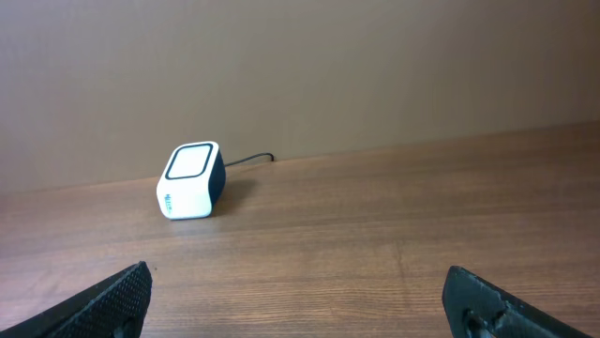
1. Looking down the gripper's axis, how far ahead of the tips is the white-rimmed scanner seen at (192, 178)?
14.1 in along the approach axis.
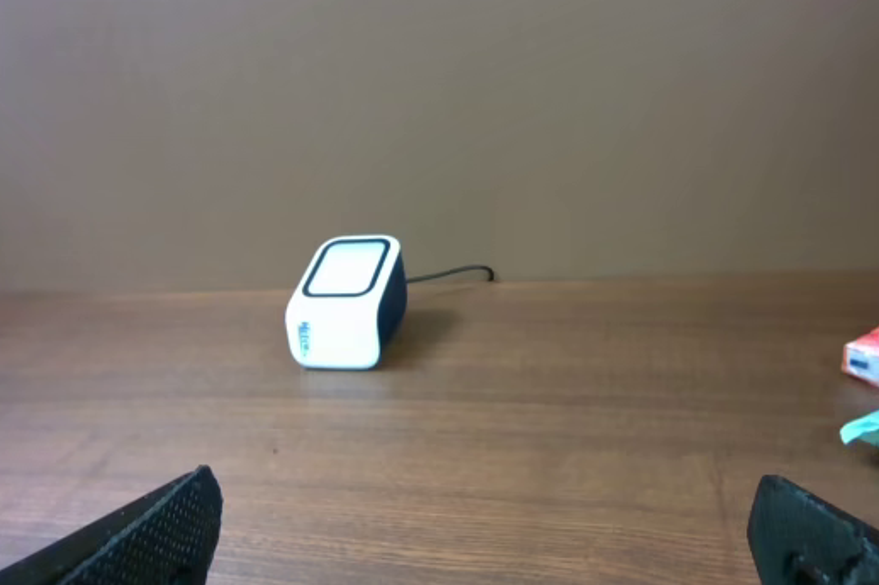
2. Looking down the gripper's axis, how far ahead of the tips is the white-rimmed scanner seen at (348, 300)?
14.4 in along the approach axis.
